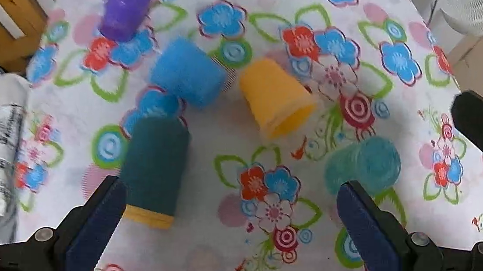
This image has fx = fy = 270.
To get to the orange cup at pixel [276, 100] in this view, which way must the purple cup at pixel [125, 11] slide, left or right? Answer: right
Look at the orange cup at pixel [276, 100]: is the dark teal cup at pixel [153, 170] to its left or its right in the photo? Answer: left
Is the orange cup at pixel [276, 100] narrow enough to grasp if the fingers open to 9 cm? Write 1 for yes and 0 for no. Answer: 1
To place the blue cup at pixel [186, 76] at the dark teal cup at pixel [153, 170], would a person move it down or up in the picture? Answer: down
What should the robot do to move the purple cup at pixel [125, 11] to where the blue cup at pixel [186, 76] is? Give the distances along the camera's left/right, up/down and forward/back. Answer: 10.0 cm right, then 10.1 cm down, then 5.3 cm back
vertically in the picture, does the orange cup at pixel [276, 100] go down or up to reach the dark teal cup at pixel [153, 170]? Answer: down
